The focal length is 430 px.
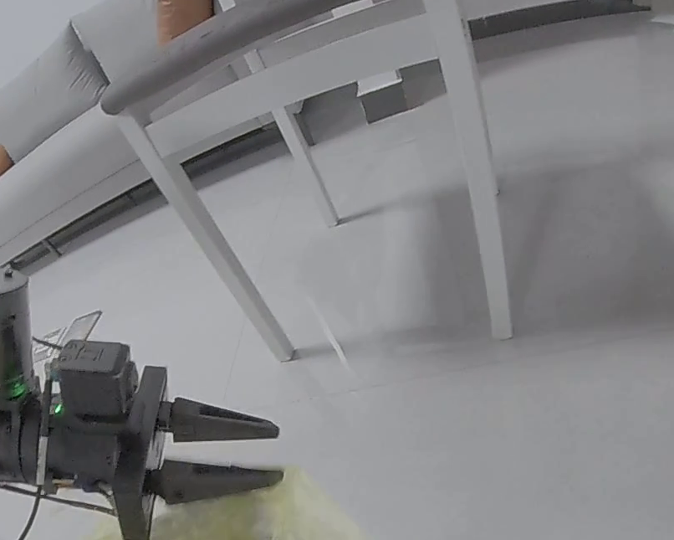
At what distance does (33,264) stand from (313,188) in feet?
6.00

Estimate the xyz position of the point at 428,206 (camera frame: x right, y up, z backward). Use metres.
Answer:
(0.179, 0.129, -0.869)

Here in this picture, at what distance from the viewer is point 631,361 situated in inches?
17.49

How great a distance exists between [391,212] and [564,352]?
491mm

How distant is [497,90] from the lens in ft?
4.14

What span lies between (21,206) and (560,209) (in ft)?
6.01

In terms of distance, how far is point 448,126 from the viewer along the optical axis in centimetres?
115.4

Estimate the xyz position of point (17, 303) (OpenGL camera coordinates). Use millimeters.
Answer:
(-160, -8, -190)

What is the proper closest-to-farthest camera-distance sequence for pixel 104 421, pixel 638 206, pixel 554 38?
1. pixel 104 421
2. pixel 638 206
3. pixel 554 38

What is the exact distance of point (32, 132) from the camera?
183.3 cm

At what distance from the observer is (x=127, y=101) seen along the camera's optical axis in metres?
0.41

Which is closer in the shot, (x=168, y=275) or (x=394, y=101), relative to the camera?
(x=168, y=275)

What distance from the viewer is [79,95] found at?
176.3 cm

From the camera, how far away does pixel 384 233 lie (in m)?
0.85

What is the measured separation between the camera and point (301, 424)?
1.820ft

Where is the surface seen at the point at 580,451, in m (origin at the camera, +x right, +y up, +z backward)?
(0.258, -0.176, -0.386)

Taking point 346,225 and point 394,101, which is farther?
point 394,101

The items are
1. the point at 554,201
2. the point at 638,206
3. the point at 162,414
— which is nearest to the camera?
the point at 162,414

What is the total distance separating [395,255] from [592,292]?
33.8 cm

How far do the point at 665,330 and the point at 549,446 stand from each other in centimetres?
22.2

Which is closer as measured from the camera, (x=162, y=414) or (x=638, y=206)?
(x=162, y=414)

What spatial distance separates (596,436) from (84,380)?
0.47 m

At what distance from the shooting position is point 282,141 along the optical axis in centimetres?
161.2
